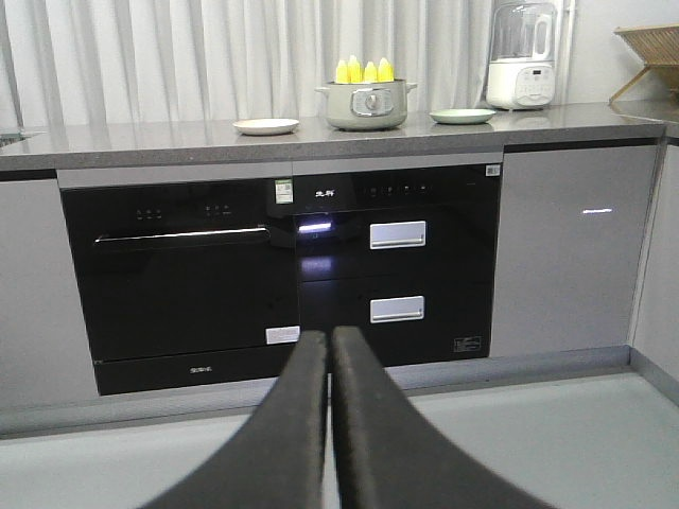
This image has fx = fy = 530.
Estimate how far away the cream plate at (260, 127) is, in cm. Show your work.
Physical size ≈ 17.1 cm
Edge pixels: (236, 127), (295, 127)
Apparent size = 295 − 236 = 59 px
Distance from the camera = focal length × physical size / apparent size = 530 × 17.1 / 59 = 153.6 cm
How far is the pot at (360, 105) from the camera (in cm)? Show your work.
Physical size ≈ 23.4 cm
Edge pixels: (326, 106), (407, 104)
Apparent size = √((407 − 326)² + (106 − 104)²) = 81 px
Distance from the camera = focal length × physical size / apparent size = 530 × 23.4 / 81 = 153.1 cm
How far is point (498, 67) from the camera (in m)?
1.883
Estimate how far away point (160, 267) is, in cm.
143.7
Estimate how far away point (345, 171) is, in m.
1.424
